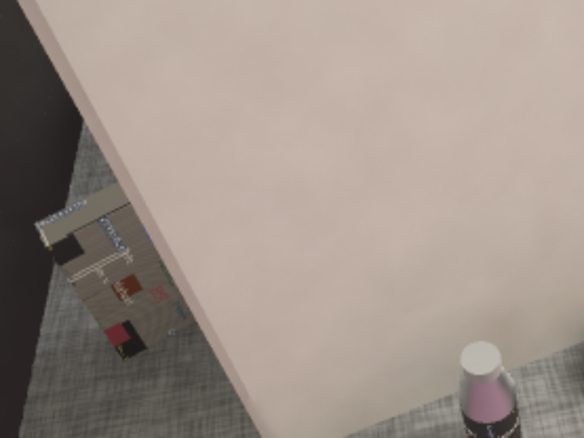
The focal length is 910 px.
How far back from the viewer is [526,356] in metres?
0.805

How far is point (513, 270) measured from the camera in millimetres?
719

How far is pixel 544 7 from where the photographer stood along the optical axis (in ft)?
1.832

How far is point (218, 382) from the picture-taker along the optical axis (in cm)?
89.1

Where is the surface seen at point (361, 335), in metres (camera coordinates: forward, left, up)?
(0.724, -0.056, -0.093)

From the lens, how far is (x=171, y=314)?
931 millimetres

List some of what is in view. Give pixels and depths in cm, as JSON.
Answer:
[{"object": "box", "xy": [117, 270], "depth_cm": 86.8}, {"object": "bottle", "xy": [490, 409], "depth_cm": 67.9}]

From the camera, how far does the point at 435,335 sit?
749 millimetres

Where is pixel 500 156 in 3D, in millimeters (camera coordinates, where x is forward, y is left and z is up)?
(633, -146, 44)

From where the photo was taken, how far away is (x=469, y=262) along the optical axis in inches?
27.50

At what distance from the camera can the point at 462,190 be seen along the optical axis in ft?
2.117
